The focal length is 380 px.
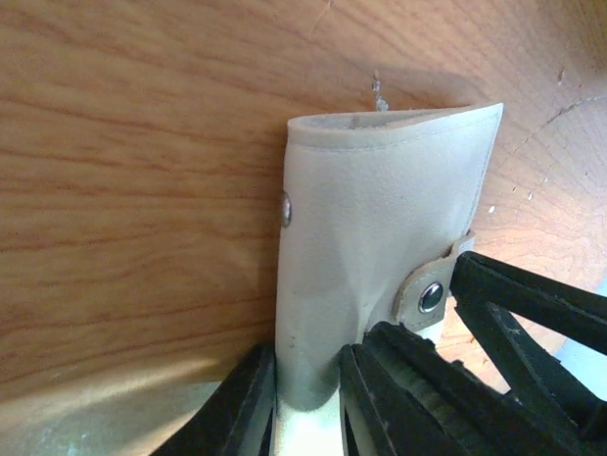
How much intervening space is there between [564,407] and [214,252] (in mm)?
106

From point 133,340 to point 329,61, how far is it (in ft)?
0.189

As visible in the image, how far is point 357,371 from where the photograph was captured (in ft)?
0.253

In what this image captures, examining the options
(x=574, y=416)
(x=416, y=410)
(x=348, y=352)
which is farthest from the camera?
(x=574, y=416)

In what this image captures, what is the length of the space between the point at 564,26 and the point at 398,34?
77 mm

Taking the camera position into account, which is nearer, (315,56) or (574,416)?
(315,56)

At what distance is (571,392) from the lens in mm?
108

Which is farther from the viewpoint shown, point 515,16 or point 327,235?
point 515,16

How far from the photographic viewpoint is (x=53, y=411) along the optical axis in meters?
0.060

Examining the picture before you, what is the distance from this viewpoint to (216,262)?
6.8 cm

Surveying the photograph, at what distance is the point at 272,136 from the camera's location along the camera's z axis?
2.52 inches

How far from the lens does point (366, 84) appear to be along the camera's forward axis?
7.3 cm

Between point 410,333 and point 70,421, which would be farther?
point 410,333

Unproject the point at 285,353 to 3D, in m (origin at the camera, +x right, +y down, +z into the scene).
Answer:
(-0.004, 0.027, 0.083)

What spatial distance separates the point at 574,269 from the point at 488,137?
11.22 inches

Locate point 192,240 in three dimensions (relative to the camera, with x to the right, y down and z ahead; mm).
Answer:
(-18, 2, 63)

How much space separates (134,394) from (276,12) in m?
0.069

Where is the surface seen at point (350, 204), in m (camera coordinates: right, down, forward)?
(0.008, -0.004, 0.070)

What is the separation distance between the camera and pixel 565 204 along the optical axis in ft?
0.673

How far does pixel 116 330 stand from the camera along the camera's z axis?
0.201ft

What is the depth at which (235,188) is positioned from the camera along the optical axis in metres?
0.064

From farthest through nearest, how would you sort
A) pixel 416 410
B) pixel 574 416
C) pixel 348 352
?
pixel 574 416, pixel 348 352, pixel 416 410

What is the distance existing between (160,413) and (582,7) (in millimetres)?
159
